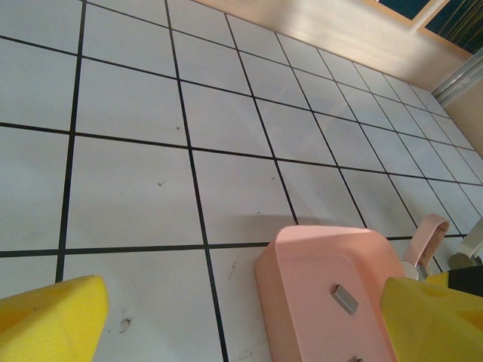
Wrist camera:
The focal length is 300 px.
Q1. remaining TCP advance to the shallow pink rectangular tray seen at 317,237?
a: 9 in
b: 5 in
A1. b: 5 in

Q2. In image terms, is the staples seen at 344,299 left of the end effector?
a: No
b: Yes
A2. a: No

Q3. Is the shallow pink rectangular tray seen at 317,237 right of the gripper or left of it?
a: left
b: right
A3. b: right

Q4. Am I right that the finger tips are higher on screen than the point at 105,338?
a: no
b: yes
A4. b: yes

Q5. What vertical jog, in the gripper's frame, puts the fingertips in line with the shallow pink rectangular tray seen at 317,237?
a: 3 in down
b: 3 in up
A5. a: 3 in down

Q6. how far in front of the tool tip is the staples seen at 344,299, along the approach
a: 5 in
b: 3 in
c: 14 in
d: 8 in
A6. a: 5 in

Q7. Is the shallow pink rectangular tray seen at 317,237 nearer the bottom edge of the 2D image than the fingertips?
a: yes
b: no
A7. b: no

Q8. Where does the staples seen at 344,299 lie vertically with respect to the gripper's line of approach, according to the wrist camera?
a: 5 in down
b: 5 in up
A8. a: 5 in down

